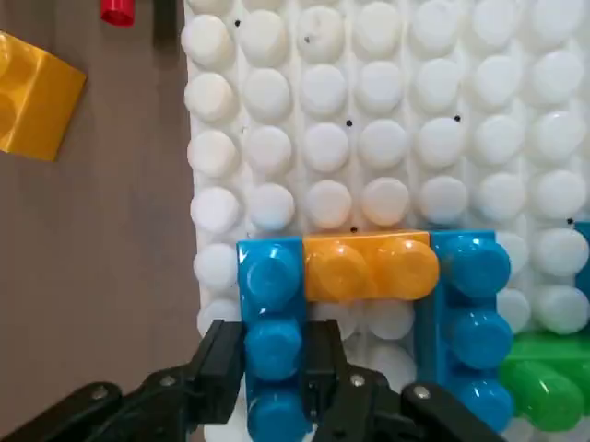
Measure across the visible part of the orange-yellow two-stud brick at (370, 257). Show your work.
True span ≈ 3.0 cm
Edge pixels: (370, 234), (372, 298)
Span in pixels = sqrt((372 - 370)^2 + (298 - 234)^2) = 64 px
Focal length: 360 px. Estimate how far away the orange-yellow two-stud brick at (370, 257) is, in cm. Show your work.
Distance = focal length * true span / span in pixels = 360 * 3.0 / 64 = 16.9 cm
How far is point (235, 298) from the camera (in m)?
0.202
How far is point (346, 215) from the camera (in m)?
0.195
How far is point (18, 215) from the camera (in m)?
0.242
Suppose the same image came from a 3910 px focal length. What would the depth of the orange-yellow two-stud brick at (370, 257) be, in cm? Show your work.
Distance = focal length * true span / span in pixels = 3910 * 3.0 / 64 = 183.3 cm
